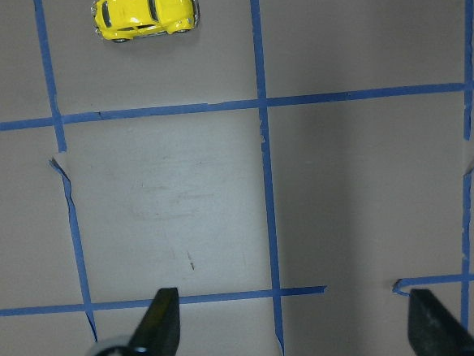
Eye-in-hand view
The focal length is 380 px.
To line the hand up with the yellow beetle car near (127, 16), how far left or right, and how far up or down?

Left by 15.5 centimeters / up by 18.2 centimeters

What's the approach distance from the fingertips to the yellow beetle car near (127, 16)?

25.3 centimeters

